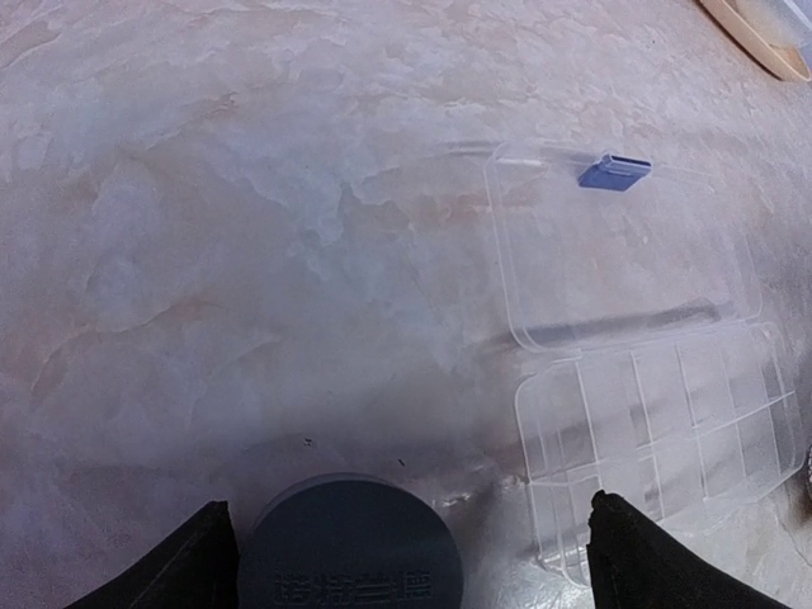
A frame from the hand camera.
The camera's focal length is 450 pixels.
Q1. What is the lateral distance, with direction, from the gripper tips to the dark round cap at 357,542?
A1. 0.5 inches left

